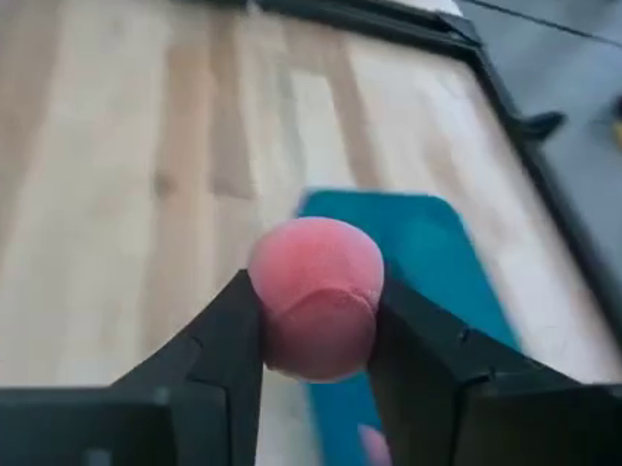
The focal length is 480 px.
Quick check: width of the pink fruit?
0.023 meters
